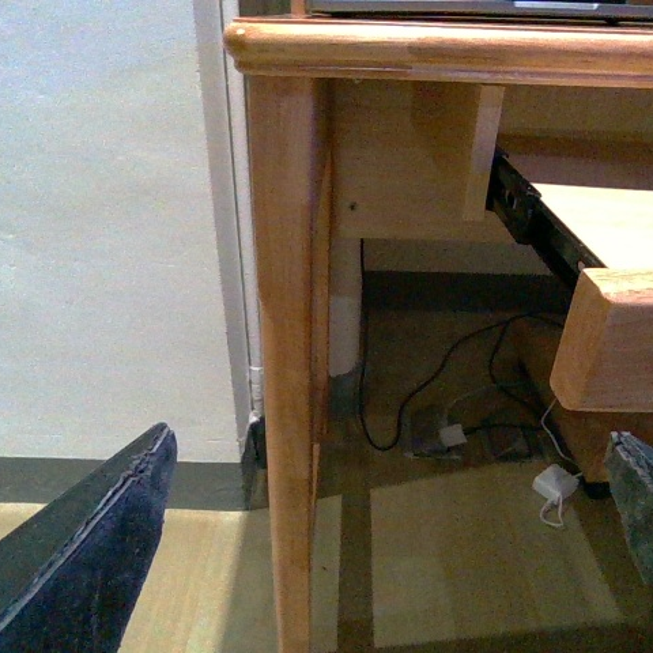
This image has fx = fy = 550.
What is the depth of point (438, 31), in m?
0.279
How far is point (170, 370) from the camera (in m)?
0.780
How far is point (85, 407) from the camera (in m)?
0.814
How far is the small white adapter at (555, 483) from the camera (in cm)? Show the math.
Real span ≈ 5.8 cm
Edges: (542, 472), (568, 495)
Apparent span = √((568 − 542)² + (495 − 472)²) = 35 px
Depth = focal length × real span ÷ apparent span = 550 × 5.8 ÷ 35 = 91.1 cm
